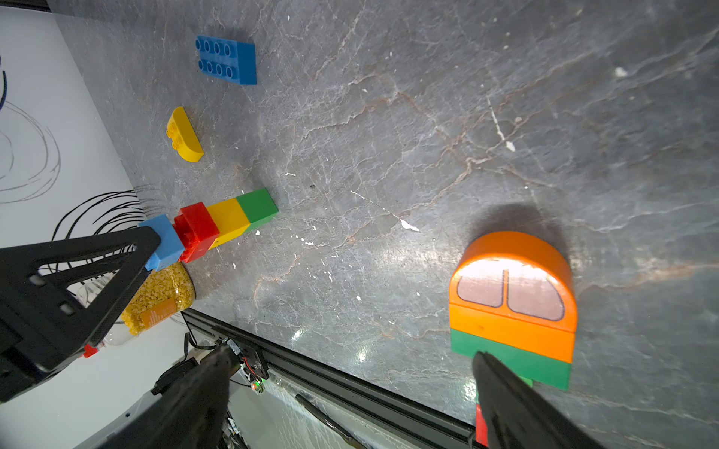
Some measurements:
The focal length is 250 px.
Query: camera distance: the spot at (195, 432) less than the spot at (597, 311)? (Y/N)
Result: Y
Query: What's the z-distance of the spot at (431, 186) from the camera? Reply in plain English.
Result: Somewhere near 18.1 centimeters.
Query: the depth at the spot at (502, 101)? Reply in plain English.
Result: The depth is 14.1 centimeters.
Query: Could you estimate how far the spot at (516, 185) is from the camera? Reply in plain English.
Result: Somewhere near 15.1 centimeters.
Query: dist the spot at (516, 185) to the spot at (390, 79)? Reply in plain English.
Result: Roughly 10.3 centimeters in a straight line.
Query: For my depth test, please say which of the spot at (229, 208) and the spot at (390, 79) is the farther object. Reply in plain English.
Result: Probably the spot at (229, 208).
